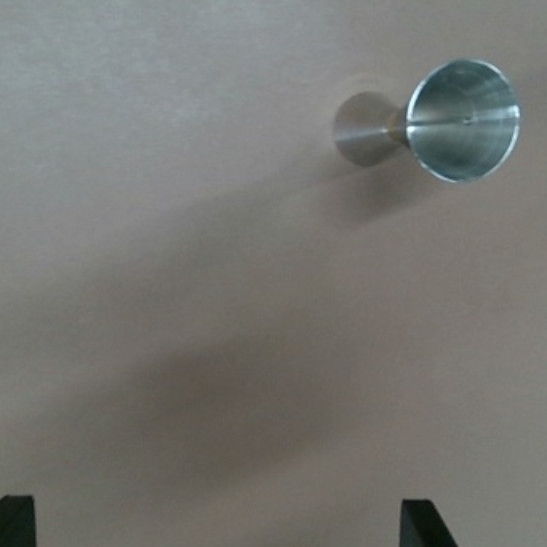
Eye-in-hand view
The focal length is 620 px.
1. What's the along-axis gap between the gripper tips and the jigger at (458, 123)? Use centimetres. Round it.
I'd say 12 centimetres.
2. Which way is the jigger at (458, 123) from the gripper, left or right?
Right!
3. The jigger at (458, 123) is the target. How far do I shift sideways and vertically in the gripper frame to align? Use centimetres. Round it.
Move 10 centimetres right and 12 centimetres up.
